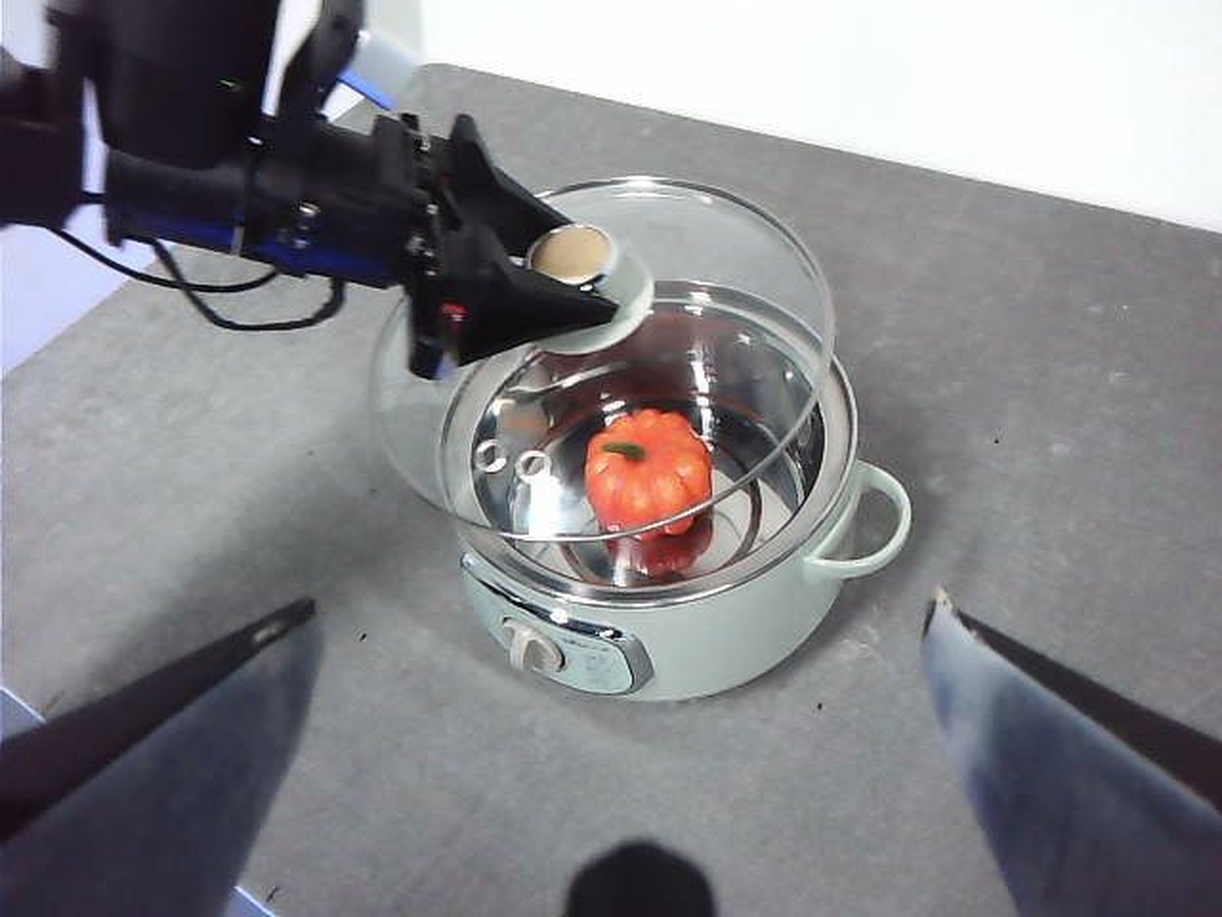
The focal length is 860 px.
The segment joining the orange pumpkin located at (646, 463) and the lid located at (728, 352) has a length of nine centimetres.
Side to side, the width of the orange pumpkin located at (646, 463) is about eight centimetres.
